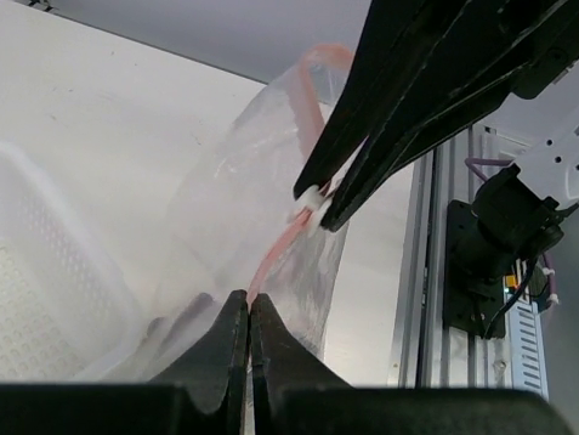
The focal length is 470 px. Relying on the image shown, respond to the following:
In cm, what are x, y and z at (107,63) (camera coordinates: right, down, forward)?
(-27.3, -23.0, 70.3)

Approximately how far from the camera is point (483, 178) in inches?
28.22

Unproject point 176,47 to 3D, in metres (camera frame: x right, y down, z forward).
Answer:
(-0.200, -0.299, 0.842)

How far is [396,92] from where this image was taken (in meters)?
0.136

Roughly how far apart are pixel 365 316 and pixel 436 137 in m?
0.377

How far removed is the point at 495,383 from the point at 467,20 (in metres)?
0.471

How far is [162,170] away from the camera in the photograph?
58.6 cm

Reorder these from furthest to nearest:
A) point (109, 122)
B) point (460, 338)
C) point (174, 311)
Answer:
1. point (109, 122)
2. point (460, 338)
3. point (174, 311)

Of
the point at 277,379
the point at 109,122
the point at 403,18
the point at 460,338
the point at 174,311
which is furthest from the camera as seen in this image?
the point at 109,122

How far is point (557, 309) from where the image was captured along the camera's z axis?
0.584 m

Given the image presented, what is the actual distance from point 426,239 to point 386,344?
0.173 m

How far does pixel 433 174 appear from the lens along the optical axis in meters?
0.711

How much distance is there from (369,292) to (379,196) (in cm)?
15.9

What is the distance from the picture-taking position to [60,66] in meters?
0.674

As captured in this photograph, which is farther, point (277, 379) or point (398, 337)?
point (398, 337)

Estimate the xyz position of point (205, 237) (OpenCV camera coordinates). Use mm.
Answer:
(-96, 23, 537)

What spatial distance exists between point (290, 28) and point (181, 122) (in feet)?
0.838

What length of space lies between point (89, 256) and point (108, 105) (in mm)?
341

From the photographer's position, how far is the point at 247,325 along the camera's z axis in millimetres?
115

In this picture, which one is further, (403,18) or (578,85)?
(578,85)

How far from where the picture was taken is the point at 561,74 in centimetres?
16.2

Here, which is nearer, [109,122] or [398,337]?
[398,337]

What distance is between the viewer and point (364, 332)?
0.503 meters
